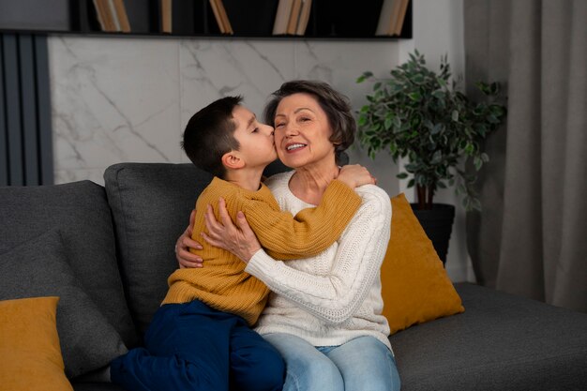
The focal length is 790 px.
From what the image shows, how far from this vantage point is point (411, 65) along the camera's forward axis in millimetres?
4125

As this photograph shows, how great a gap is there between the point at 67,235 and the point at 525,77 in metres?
2.50

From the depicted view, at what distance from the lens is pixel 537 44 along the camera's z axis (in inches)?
148

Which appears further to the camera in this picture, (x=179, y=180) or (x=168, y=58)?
(x=168, y=58)

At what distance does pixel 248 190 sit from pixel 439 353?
0.66 m

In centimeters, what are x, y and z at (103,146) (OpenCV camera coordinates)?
(-100, -26, 414)

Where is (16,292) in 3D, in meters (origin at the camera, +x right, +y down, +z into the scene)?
(-0.65, 0.22, 1.83)

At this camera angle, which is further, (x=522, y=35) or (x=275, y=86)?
(x=275, y=86)

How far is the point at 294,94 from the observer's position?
82.4 inches

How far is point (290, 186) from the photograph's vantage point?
7.00 feet

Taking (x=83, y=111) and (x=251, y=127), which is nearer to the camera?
(x=251, y=127)

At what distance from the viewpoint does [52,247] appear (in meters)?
1.95

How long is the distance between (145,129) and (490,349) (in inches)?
103

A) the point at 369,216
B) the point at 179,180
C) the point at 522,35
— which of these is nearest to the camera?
the point at 369,216

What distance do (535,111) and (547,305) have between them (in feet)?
5.05

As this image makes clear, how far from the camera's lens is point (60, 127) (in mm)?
4066

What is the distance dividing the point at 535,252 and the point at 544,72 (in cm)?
88

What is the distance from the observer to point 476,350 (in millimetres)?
2076

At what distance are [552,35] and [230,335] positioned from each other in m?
2.41

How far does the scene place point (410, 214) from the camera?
2506 millimetres

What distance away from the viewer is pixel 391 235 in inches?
94.6

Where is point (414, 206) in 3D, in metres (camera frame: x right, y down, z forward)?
(0.67, 0.06, 4.33)

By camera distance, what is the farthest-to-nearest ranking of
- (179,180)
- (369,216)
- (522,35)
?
(522,35) → (179,180) → (369,216)
